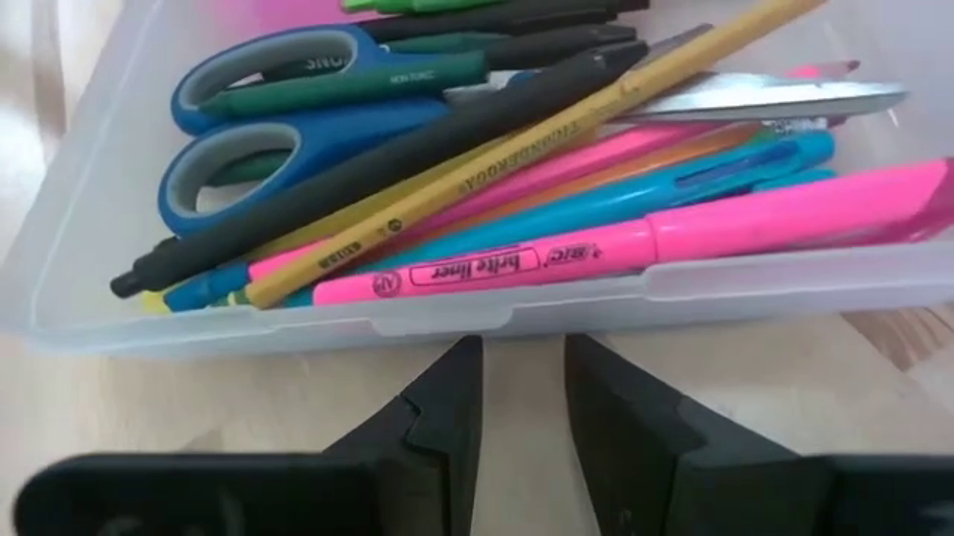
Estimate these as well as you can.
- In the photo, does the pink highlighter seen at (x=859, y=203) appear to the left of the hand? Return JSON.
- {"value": false}
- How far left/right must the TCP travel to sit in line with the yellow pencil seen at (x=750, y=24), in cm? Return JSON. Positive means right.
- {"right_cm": 4.9}
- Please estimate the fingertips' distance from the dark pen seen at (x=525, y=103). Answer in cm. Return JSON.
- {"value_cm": 5.7}
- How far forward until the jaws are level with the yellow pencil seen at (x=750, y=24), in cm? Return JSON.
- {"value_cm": 2.2}
